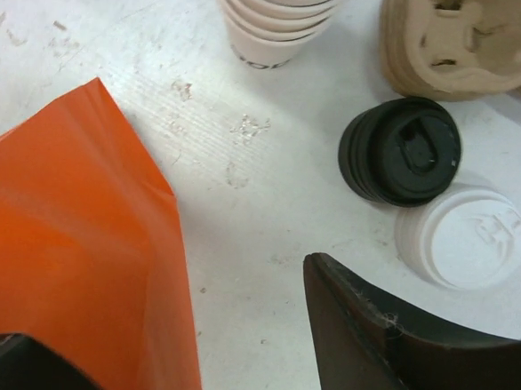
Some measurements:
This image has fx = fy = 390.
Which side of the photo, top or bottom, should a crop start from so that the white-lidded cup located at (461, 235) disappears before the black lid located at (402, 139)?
bottom
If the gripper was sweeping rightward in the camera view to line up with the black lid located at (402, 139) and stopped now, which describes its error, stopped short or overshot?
stopped short
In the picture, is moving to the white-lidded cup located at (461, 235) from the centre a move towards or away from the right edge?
towards
